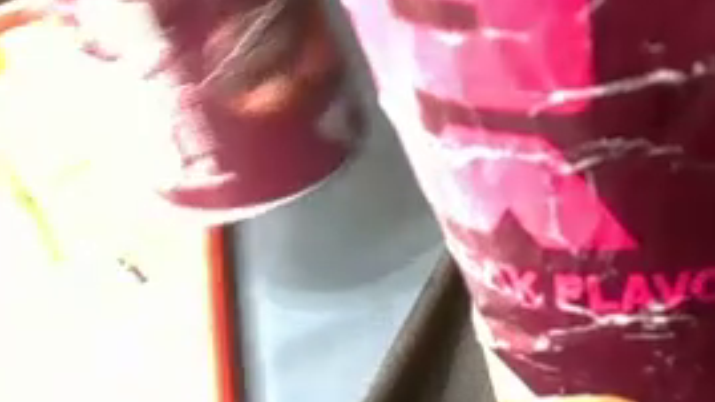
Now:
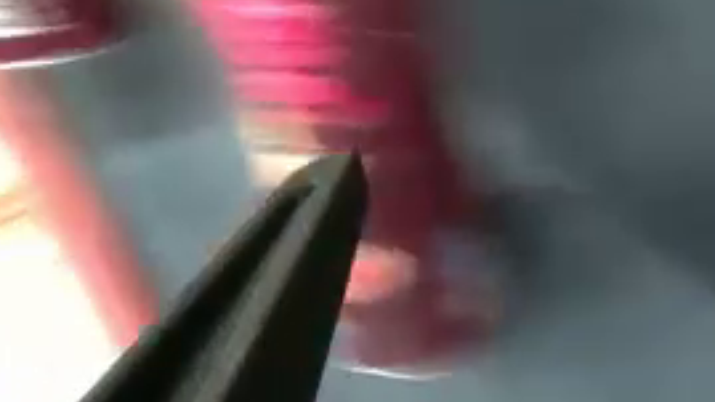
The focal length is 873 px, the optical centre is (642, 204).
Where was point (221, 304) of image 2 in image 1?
on the gripper
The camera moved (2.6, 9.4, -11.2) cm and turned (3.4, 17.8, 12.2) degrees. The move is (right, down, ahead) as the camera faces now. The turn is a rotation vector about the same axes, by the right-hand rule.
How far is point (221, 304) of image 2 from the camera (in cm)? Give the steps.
Same point in image 1: it moves with the camera, so can't triangulate
Estimated depth ≈ 9.3 cm
